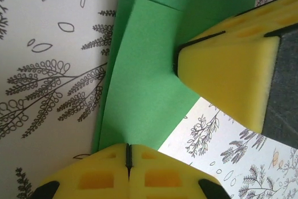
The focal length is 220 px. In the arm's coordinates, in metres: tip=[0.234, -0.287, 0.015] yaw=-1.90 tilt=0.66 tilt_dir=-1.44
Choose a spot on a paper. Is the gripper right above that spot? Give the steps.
Paper: pixel (150, 68)
Spot straight below the gripper: (124, 153)
Gap right in the picture ≈ 0.011 m
Gap up in the picture ≈ 0.036 m
Picture right, in the arm's axes = (cos(yaw), sin(yaw)) = (cos(-1.90), sin(-1.90)) = (-0.323, -0.946)
Picture up, in the arm's axes = (-sin(yaw), cos(yaw)) = (0.946, -0.323)
Move = gap right × picture right + gap up × picture up = 0.011 × (-0.323, -0.946) + 0.036 × (0.946, -0.323) = (0.031, -0.022) m
New position = tip + move = (0.234, -0.287) + (0.031, -0.022) = (0.265, -0.309) m
Distance to move = √(0.031² + (-0.022)²) = 0.038 m
Lined up (within 0.02 m)? 0.038 ≥ 0.02, so no
